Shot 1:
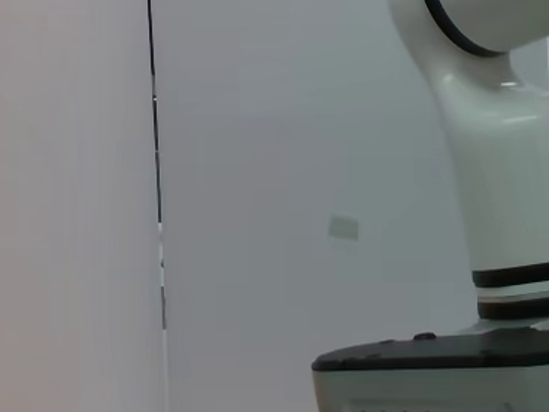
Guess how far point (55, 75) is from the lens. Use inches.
I'd say 31.6 inches.
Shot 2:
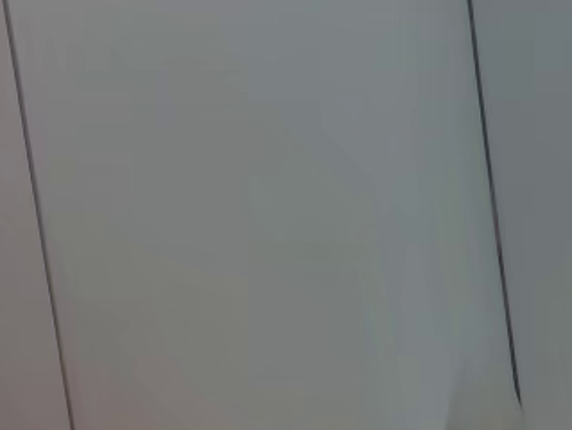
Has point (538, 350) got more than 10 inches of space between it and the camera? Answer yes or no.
Yes
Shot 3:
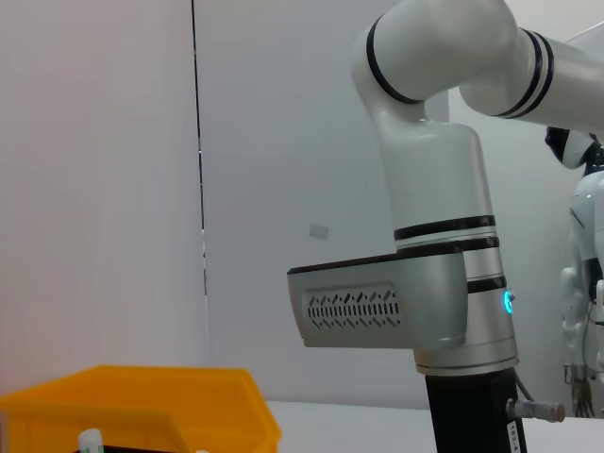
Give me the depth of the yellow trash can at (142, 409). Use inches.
Roughly 17.9 inches.
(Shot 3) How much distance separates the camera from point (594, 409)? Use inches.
82.6 inches.
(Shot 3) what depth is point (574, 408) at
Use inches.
Maybe 83.3 inches.
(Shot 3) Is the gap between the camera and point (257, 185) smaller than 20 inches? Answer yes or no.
No
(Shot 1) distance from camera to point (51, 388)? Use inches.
Estimated at 30.3 inches.
